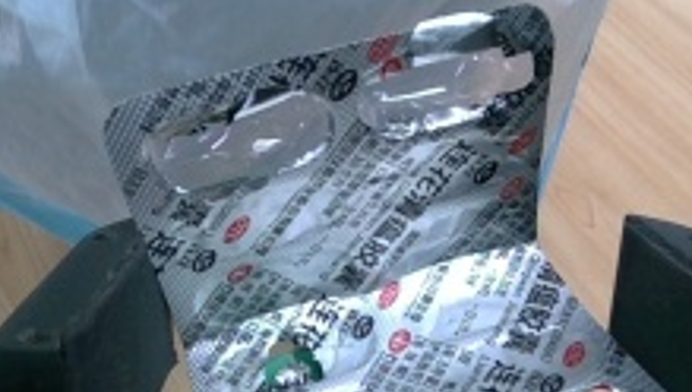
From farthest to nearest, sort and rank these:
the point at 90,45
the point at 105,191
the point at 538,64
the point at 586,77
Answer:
1. the point at 586,77
2. the point at 105,191
3. the point at 90,45
4. the point at 538,64

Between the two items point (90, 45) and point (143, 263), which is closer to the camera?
point (143, 263)

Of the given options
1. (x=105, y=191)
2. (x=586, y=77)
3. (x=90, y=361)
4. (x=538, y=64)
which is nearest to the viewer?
(x=90, y=361)

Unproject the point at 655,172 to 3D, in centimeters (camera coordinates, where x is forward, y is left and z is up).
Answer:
(42.1, -18.8, 1.4)

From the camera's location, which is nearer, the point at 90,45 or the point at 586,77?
the point at 90,45

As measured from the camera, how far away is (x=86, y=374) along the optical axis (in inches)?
2.82

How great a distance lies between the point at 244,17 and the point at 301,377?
67mm

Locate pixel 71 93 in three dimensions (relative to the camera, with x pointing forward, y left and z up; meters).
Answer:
(0.135, 0.055, 0.020)

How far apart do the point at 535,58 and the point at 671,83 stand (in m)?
0.40

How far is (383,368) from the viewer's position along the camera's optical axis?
99 mm

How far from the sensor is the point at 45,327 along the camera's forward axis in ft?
0.23

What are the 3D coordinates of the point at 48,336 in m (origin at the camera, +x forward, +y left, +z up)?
(0.068, 0.030, -0.014)

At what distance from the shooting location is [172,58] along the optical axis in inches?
5.11

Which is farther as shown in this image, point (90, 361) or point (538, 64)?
point (538, 64)

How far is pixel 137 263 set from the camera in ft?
0.29

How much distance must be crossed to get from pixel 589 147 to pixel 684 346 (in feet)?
1.18

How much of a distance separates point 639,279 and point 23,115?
125 millimetres

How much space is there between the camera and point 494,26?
0.325ft

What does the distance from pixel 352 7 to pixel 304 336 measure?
6.2 cm

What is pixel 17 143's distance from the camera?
16.0cm

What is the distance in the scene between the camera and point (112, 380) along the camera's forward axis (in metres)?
0.08

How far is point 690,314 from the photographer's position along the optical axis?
0.09m
